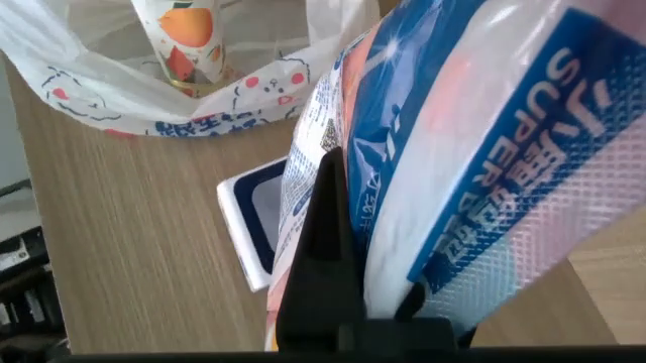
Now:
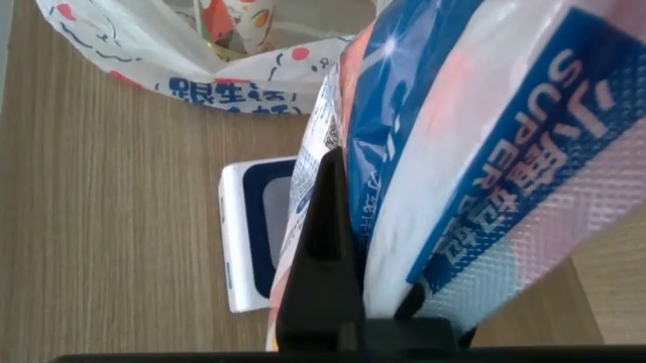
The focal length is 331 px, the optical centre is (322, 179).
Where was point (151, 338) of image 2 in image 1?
[198, 325]
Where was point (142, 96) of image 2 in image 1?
[137, 141]
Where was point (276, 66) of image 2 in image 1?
[235, 96]
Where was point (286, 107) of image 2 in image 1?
[254, 120]
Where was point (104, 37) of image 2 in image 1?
[95, 105]
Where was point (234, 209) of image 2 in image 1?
[233, 215]
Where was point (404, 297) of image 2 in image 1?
on the gripper
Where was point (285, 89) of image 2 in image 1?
[249, 109]
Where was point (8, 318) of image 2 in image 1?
[91, 334]
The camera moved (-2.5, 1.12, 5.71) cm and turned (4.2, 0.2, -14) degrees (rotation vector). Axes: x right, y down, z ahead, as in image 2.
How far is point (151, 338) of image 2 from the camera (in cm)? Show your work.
Match in image 1: (198, 325)
Lens distortion: small
Without the rotation = (198, 325) rotated by (-4.2, -0.2, 14) degrees = (157, 319)
Shift in y = 319 - 338 = -19 px
Pixels from centre = 319 - 179 = 140 px
Depth = (focal length × move down - pixels from centre × move ahead) / shift = (331 × 1.12 - 140 × 5.71) / (-19) = (370.72 - 799.4) / (-19) = -428.68 / (-19) = 22.6 cm
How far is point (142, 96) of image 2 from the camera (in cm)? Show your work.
Match in image 1: (137, 141)
Lens distortion: small
Without the rotation = (137, 141) rotated by (-4.2, -0.2, 14) degrees = (149, 122)
Shift in y = 122 - 96 = 26 px
Pixels from centre = 122 - 179 = -57 px
Depth = (focal length × move down - pixels from centre × move ahead) / shift = (331 × 1.12 - (-57) × 5.71) / 26 = (370.72 - (-325.47)) / 26 = 696.19 / 26 = 26.8 cm
